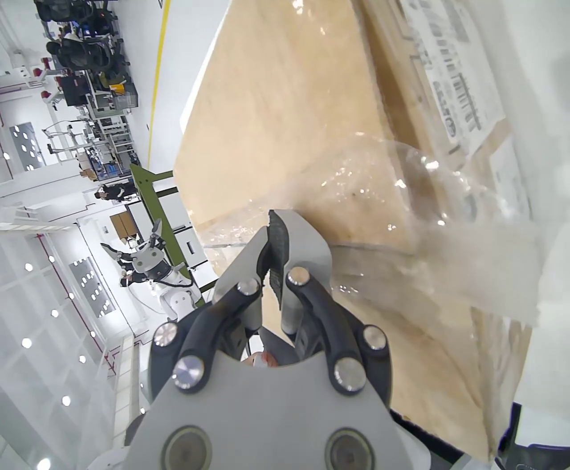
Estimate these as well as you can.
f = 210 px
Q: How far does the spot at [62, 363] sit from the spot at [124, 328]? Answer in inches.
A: 63.8 in
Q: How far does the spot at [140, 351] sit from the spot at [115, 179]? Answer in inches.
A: 182.5 in
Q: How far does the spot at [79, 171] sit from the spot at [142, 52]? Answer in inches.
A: 153.7 in
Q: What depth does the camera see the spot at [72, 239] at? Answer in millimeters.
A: 5483 mm
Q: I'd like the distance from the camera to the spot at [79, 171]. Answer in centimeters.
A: 491.9 cm
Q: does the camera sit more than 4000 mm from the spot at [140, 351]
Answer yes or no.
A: yes
